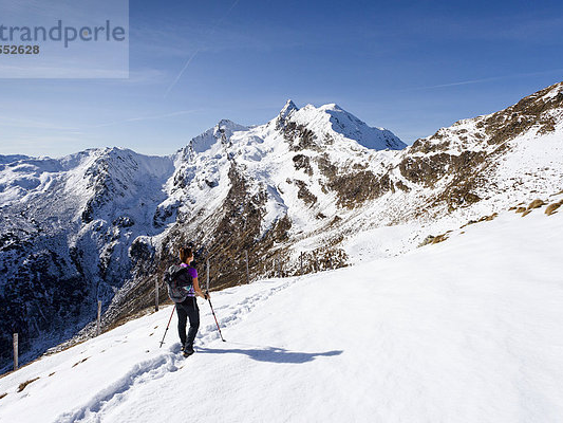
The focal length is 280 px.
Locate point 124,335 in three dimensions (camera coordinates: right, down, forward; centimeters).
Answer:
(-778, 615, 1381)

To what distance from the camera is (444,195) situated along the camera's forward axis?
52.8 meters

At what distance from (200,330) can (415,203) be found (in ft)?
207

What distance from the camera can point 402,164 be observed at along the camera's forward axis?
7897 centimetres

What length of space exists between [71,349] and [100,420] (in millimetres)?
15350

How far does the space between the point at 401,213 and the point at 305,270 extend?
92.7ft

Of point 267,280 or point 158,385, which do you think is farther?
point 267,280

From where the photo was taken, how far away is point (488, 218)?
18843mm

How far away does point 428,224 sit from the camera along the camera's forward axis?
36.2m

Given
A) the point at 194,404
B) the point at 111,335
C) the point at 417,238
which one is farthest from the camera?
the point at 417,238

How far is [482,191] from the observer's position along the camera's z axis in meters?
40.4

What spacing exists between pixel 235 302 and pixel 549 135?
2345 inches

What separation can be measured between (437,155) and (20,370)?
269 feet

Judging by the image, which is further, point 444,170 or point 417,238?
point 444,170

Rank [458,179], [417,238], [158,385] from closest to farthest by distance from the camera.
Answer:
1. [158,385]
2. [417,238]
3. [458,179]

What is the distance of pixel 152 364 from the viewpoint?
21.1 feet

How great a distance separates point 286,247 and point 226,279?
62.6 ft

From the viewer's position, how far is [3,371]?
256ft

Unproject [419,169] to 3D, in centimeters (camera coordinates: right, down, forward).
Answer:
(3694, -1107, 7312)

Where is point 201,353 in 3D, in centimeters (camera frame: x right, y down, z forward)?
(-198, 352, 687)

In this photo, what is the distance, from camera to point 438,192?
5900 cm

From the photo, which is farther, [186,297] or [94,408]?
[186,297]

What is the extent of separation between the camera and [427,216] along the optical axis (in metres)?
48.0
